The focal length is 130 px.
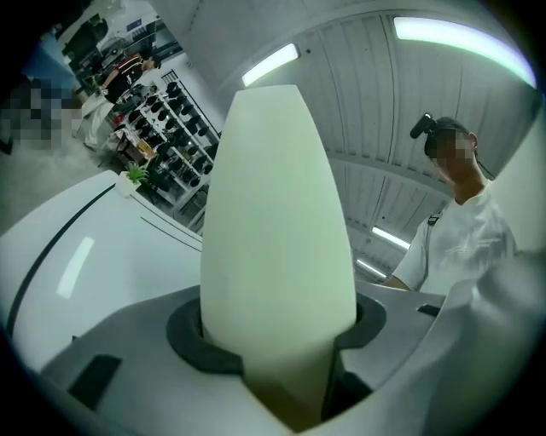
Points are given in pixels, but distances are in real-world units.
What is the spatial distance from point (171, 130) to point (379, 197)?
13.759 ft

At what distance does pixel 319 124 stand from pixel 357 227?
277.7cm

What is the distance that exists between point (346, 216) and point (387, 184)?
1.738m

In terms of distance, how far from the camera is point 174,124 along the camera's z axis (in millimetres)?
1726

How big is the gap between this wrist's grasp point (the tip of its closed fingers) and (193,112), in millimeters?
3164

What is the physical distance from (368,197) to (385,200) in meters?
0.336

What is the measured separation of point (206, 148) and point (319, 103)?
2393 millimetres

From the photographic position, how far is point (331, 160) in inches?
81.28

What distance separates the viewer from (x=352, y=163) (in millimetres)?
1776

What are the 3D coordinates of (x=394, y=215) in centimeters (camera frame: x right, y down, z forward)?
(241.2, 2.4, 205.1)

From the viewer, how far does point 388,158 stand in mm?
1426

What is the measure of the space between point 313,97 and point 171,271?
2.394 metres

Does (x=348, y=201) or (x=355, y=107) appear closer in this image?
(x=355, y=107)

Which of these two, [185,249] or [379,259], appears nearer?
[185,249]

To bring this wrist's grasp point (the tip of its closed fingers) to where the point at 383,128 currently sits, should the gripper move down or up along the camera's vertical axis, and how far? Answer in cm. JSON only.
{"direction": "up", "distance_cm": 117.0}

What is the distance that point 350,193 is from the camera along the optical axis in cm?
261.2

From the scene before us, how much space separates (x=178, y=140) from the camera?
191.2 centimetres

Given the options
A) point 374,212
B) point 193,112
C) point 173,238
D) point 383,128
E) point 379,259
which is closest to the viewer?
point 173,238

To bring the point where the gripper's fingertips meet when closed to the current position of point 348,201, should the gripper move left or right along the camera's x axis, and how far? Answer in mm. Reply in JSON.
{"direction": "right", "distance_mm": 1763}

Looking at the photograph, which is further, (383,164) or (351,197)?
(351,197)

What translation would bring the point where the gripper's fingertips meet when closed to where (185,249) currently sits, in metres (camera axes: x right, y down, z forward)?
(-0.278, 0.053, 0.226)

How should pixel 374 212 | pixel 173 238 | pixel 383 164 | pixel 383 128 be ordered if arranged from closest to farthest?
pixel 173 238
pixel 383 128
pixel 383 164
pixel 374 212

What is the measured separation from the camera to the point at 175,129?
72.05 inches

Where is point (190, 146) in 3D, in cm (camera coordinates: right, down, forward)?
(-172.6, -139.5, 218.3)

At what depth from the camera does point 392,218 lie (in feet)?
7.048

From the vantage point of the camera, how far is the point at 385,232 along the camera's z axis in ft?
6.858

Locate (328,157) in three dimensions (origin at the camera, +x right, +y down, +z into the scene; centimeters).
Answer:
(94.9, -102.0, 206.5)
